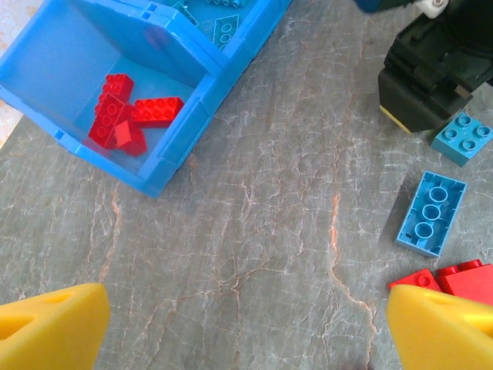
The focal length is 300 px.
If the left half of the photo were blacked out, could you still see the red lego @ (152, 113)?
no

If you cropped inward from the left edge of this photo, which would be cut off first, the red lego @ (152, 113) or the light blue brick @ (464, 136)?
the red lego

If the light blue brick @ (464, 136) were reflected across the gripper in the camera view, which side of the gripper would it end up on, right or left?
left

